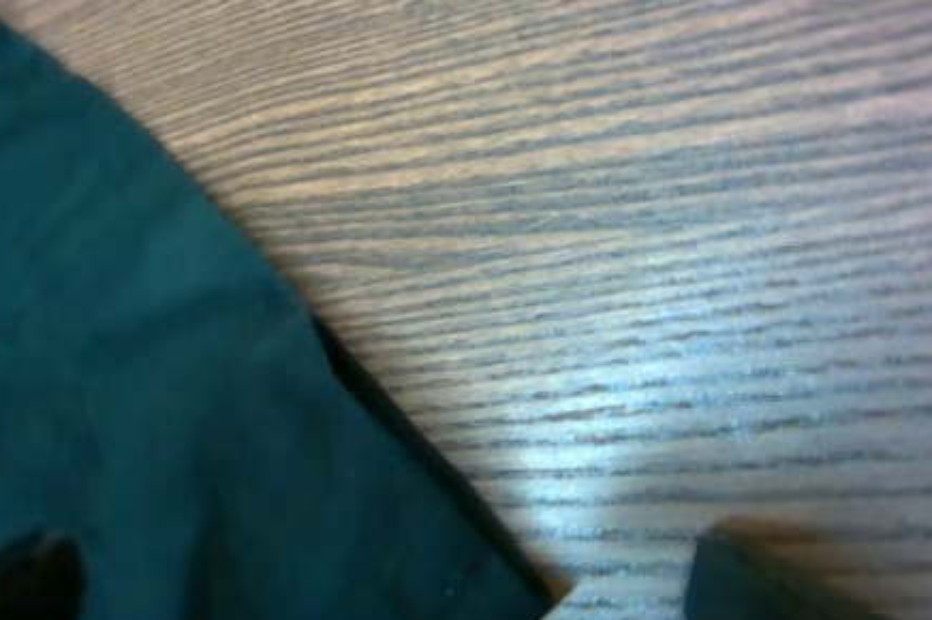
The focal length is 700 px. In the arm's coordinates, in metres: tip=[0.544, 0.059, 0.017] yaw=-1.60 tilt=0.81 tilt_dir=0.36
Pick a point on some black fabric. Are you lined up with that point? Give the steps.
Black fabric: at (16, 353)
Spot straight below the gripper: (433, 559)
Gap right in the picture ≈ -0.101 m
Gap up in the picture ≈ 0.043 m
Picture right, in the arm's axes = (cos(yaw), sin(yaw)) = (cos(-1.60), sin(-1.60)) = (-0.029, -1.000)
Picture up, in the arm's axes = (-sin(yaw), cos(yaw)) = (1.000, -0.029)
Move = gap right × picture right + gap up × picture up = -0.101 × (-0.029, -1.000) + 0.043 × (1.000, -0.029) = (0.046, 0.100) m
Goal = tip + move = (0.544, 0.059) + (0.046, 0.100) = (0.590, 0.159) m
Length of the move = √(0.046² + 0.100²) = 0.110 m
Lined up (within 0.02 m)? 0.110 ≥ 0.02, so no
